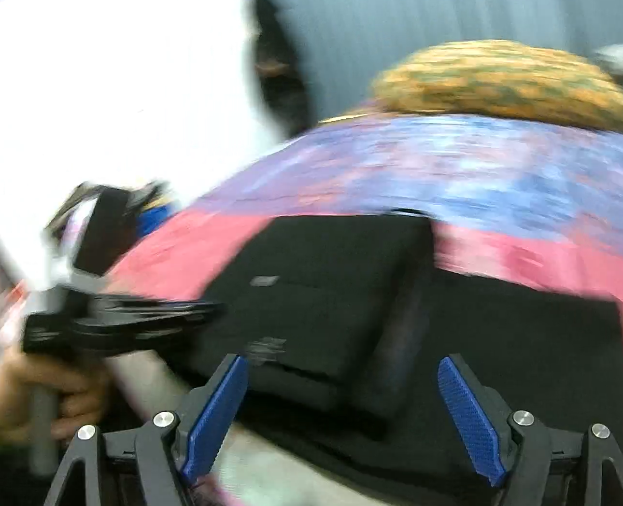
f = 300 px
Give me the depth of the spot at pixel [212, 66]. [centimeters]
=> approx. 198.6 centimeters
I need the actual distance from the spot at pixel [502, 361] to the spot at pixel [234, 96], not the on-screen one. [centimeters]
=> approx. 259.7 centimeters
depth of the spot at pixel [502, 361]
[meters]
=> approx. 0.155 meters
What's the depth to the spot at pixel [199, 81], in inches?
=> approx. 76.7 inches
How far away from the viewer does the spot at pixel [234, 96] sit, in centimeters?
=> approx. 221.1 centimeters
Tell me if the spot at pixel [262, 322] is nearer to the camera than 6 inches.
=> no
